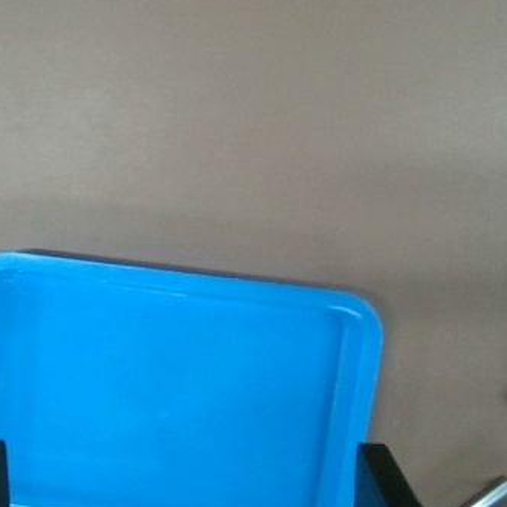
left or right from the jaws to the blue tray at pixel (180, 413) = Left.
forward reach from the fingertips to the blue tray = 13.3in.
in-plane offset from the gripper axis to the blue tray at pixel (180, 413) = Left by 0.9in, then down by 4.2in.
